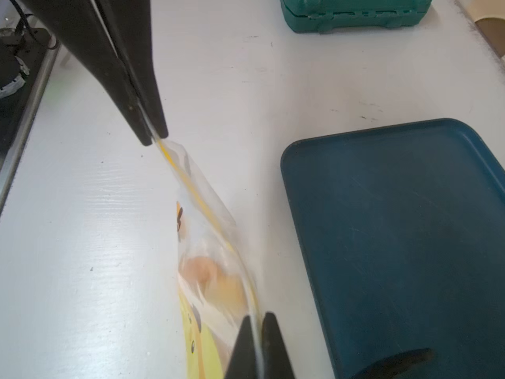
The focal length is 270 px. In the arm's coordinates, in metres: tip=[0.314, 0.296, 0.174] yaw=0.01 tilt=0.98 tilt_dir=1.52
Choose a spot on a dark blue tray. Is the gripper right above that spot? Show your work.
Dark blue tray: at (438, 266)
Where the gripper would land: (239, 336)
Offset right in the picture ≈ 0.201 m
Offset up in the picture ≈ 0.060 m
Picture right, in the arm's axes = (cos(yaw), sin(yaw)) = (cos(0.01), sin(0.01)) = (1.000, 0.010)
Picture up, in the arm's axes = (-sin(yaw), cos(yaw)) = (-0.010, 1.000)
Move = offset right × picture right + offset up × picture up = 0.201 × (1.000, 0.010) + 0.060 × (-0.010, 1.000) = (0.200, 0.062) m
Goal = tip + move = (0.314, 0.296) + (0.200, 0.062) = (0.514, 0.358) m
Distance to move = √(0.200² + 0.062²) = 0.209 m
Lined up (within 0.02 m)? 0.209 ≥ 0.02, so no
